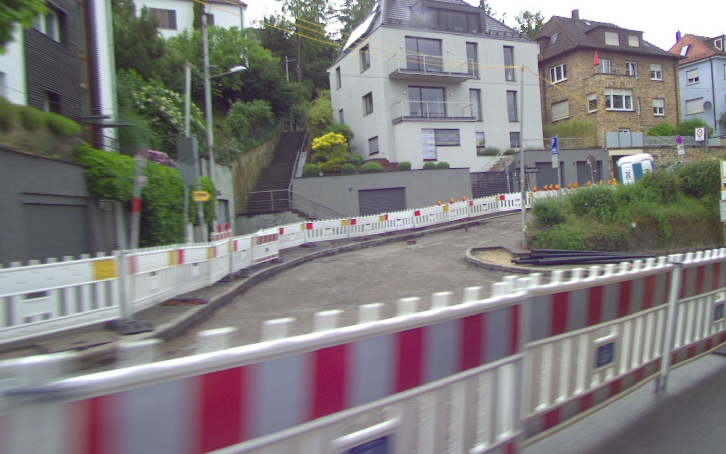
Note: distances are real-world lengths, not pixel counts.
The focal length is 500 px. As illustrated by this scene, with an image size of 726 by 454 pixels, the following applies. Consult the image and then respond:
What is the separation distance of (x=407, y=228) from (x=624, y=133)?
18.9 meters

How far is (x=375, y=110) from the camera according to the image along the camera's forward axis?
3282cm

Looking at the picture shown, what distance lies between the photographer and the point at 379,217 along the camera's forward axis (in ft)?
81.2

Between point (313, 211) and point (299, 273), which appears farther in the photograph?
point (313, 211)

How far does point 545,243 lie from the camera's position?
1660 cm

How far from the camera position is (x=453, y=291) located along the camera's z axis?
12017 mm

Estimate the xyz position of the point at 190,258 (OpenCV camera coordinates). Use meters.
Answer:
(-3.58, 0.63, 10.76)

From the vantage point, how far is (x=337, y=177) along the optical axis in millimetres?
27647

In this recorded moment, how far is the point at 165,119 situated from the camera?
908 inches

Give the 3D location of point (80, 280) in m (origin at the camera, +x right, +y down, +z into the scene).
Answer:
(-3.94, 0.71, 7.35)

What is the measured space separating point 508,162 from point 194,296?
22.4 meters

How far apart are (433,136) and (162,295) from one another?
2446cm

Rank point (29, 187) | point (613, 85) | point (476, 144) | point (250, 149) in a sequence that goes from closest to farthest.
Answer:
point (29, 187) < point (250, 149) < point (476, 144) < point (613, 85)

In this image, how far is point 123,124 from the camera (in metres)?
17.3

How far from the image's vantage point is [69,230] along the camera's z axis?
9957mm

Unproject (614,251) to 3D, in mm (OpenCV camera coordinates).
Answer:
(8572, 818, 16679)

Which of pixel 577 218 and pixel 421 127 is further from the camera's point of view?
pixel 421 127

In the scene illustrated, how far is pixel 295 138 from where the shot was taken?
38.6m

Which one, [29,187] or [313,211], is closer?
[29,187]

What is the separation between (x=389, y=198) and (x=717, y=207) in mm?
15573

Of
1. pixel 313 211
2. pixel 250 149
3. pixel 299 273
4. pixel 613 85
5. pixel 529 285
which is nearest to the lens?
pixel 529 285

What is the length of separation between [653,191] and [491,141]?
15914 millimetres

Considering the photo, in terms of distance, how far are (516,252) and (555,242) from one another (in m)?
1.30
